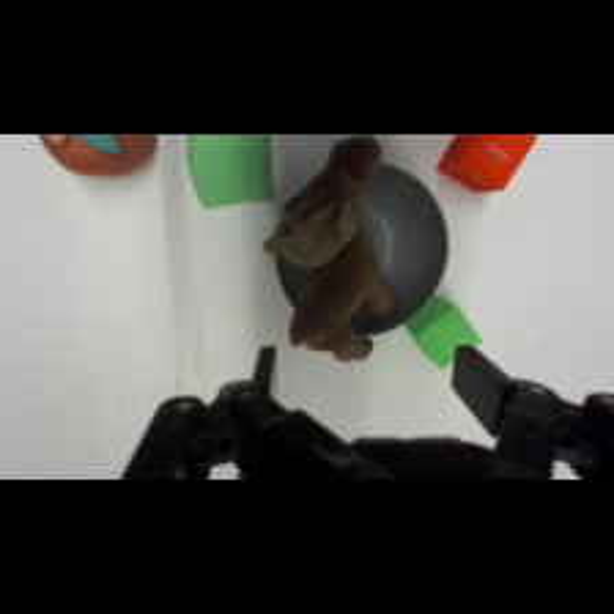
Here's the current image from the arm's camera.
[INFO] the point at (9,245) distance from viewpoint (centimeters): 38
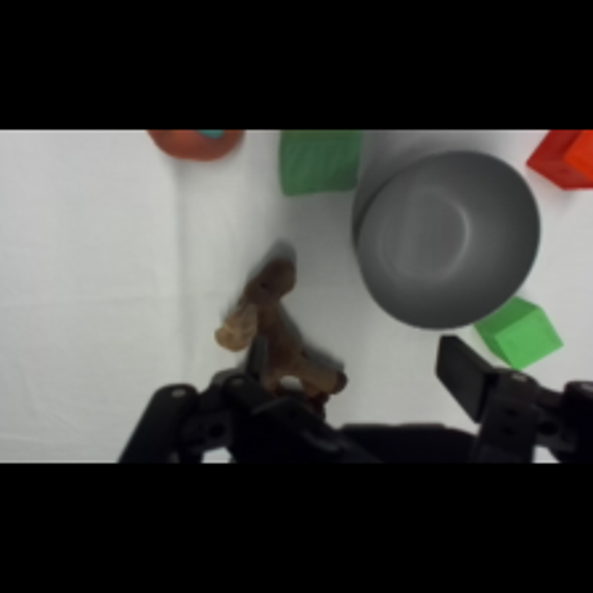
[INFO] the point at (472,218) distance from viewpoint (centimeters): 36
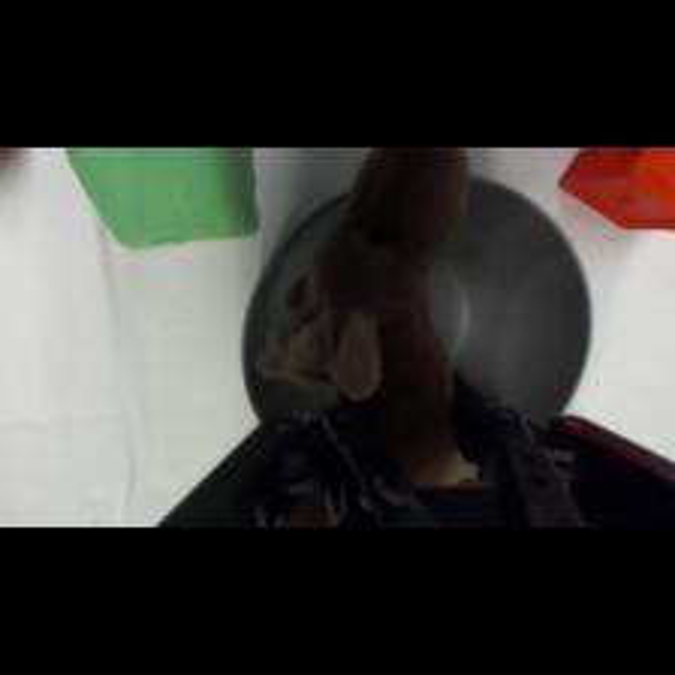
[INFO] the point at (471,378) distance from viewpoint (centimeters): 25
